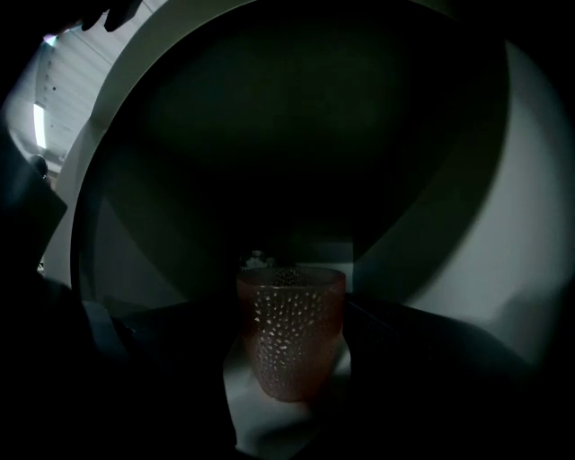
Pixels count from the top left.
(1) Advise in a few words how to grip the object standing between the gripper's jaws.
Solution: Grip its sides gently, keeping it upright.
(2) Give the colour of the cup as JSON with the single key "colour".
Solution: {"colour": "pink"}
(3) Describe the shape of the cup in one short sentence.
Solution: It is round with an open top and tapers towards the bottom.
(4) Please compare the pinkish cup at <290, 332> and pixel <391, 227> and say which is nearer to the camera.
Solution: the pinkish cup at <290, 332>
